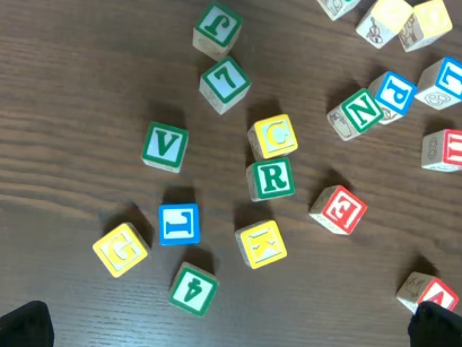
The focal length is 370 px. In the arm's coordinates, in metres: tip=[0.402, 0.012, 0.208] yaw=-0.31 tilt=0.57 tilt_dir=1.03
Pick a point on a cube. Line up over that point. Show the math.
Cube: pixel (120, 248)
Going straight down, the gripper lands at: (190, 262)
Offset right in the image ≈ -0.052 m
Offset up in the image ≈ 0.011 m
Image right, in the arm's axes = (cos(yaw), sin(yaw)) = (cos(-0.31), sin(-0.31)) = (0.952, -0.305)
Image up, in the arm's axes = (-sin(yaw), cos(yaw)) = (0.305, 0.952)
Move = offset right × image right + offset up × image up = -0.052 × (0.952, -0.305) + 0.011 × (0.305, 0.952) = (-0.046, 0.026) m
New position = tip + move = (0.402, 0.012) + (-0.046, 0.026) = (0.356, 0.038) m
Distance to move = √((-0.046)² + 0.026²) = 0.053 m
Lined up before moving (within 0.02 m)? 0.053 ≥ 0.02, so no
